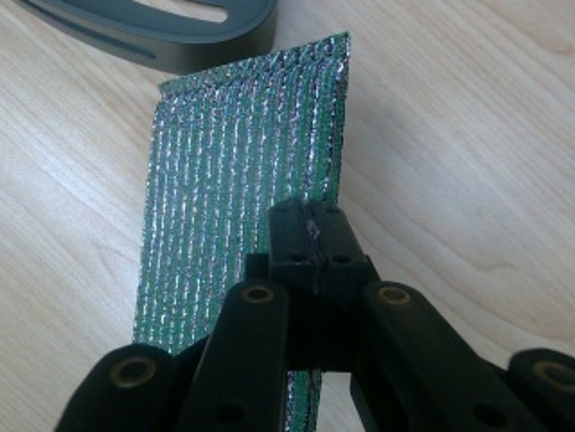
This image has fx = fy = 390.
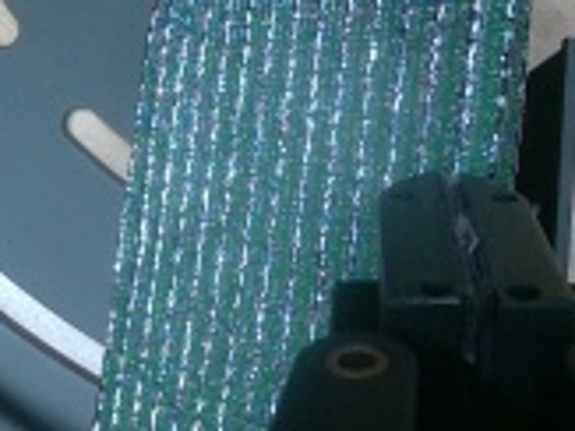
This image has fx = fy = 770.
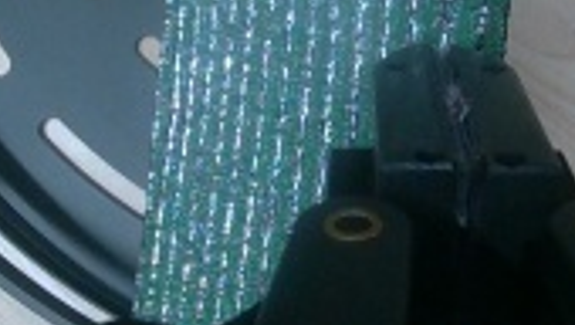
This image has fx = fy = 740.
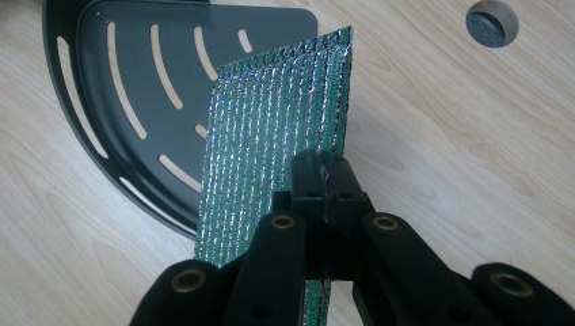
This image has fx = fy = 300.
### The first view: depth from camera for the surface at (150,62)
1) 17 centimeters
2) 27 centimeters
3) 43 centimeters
1

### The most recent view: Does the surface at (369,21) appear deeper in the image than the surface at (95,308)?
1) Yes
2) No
1

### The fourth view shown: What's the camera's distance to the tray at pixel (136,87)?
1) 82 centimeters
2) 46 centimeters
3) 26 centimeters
3

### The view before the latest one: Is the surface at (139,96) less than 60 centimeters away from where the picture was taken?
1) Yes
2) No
1

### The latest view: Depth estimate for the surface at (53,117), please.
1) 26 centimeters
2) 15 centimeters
1

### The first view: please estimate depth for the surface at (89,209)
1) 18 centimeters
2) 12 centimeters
1

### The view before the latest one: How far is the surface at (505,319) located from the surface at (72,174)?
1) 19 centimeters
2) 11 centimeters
1

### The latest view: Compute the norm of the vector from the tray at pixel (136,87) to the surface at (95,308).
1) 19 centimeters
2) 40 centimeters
1

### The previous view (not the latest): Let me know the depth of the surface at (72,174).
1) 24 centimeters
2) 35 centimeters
1

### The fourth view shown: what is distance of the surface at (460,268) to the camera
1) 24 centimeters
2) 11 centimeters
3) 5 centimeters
1

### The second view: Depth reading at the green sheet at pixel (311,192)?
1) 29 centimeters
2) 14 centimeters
2

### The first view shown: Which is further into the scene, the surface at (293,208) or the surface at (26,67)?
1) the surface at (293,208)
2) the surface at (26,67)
2

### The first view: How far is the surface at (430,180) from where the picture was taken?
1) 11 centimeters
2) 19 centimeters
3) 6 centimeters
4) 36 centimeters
2

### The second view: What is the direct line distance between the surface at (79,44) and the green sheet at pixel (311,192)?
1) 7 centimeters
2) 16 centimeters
1

